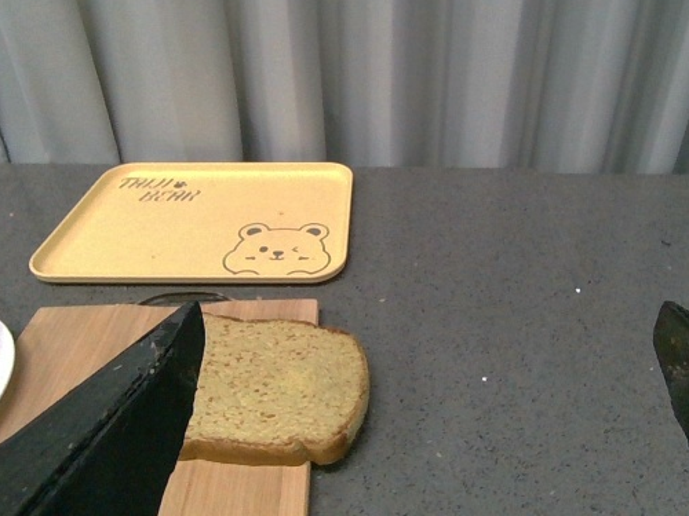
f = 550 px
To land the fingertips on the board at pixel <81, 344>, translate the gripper 0.24 meters to the left, 0.25 meters down and 0.24 meters forward.
